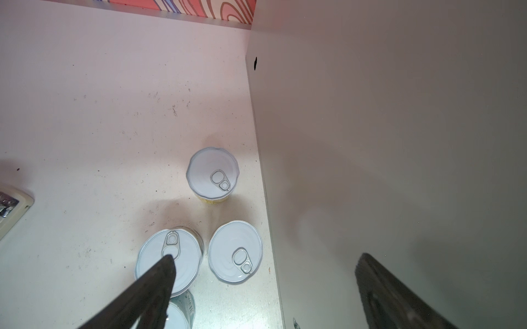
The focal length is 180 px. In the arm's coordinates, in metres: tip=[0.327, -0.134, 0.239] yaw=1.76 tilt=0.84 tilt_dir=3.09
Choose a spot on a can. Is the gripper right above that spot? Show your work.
Can: pixel (213, 172)
Spot straight below the gripper: (230, 245)
Error right in the picture ≈ -0.030 m
Error up in the picture ≈ 0.094 m
Picture right, in the arm's axes = (cos(yaw), sin(yaw)) = (cos(1.76), sin(1.76)) = (-0.188, 0.982)
Picture up, in the arm's axes = (-sin(yaw), cos(yaw)) = (-0.982, -0.188)
Move = error right × picture right + error up × picture up = -0.030 × (-0.188, 0.982) + 0.094 × (-0.982, -0.188) = (-0.087, -0.047) m
Goal = tip + move = (0.327, -0.134) + (-0.087, -0.047) = (0.240, -0.181) m
Length of the move = √((-0.087)² + (-0.047)²) = 0.099 m
Lined up (within 0.02 m)? 0.099 ≥ 0.02, so no
